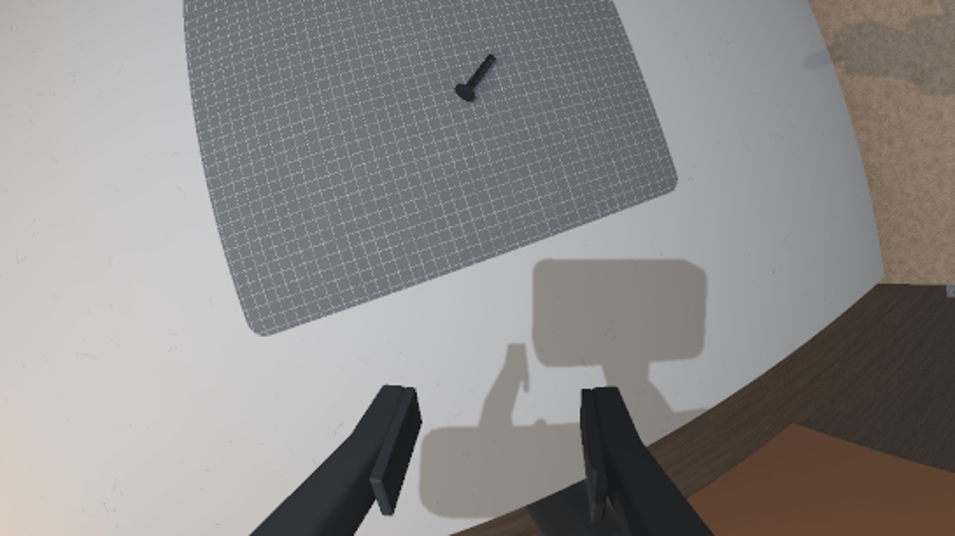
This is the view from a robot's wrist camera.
Query: left or right of the jaws: the bolt
Result: left
Query: Is the fingertip distance to the point at (707, 254) shorter than 70 cm?
Result: yep
Query: Along the approach direction, how far is the bolt past the fingertips? In centimeters, please.
Result: about 31.2 cm
